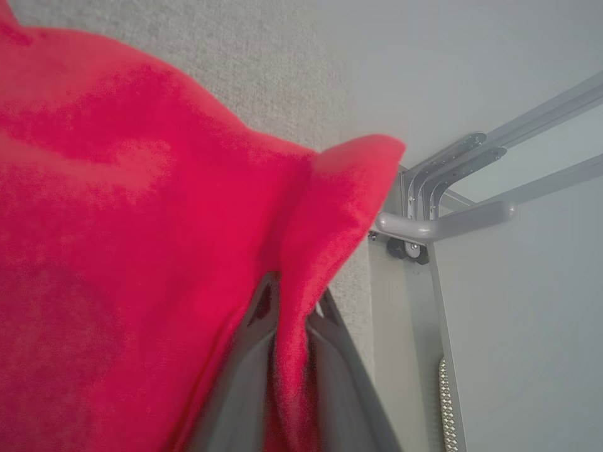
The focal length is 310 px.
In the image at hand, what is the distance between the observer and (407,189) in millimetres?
684

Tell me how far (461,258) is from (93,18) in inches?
22.96

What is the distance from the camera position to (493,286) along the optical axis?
47.7cm

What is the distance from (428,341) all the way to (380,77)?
1.690 feet

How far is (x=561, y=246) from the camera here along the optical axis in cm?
42.1

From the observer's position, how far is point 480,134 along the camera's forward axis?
55.8cm

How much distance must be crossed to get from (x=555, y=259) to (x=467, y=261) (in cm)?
13.3

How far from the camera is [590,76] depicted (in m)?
0.435

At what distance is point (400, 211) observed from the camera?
0.671 metres

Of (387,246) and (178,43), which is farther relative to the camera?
(387,246)

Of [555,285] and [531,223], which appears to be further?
[531,223]

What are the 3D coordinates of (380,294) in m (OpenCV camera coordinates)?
(0.157, 0.137, 0.620)

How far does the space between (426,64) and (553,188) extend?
254 millimetres

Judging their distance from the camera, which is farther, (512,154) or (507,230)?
(512,154)

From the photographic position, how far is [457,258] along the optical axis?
1.827 ft

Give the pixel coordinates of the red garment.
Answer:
(74, 220)

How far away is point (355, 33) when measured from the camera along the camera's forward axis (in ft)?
1.473

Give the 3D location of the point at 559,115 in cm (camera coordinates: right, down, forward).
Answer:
(39.1, -16.8, 49.0)
